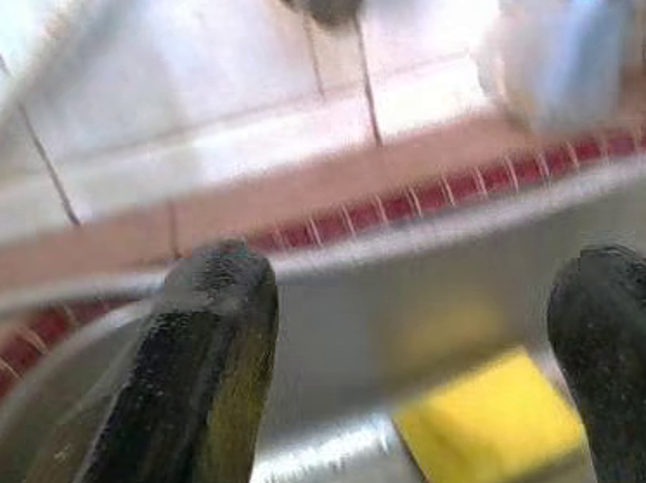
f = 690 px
Measured across, the yellow sponge comes to 92 mm.
The yellow sponge sits 403 mm from the camera.
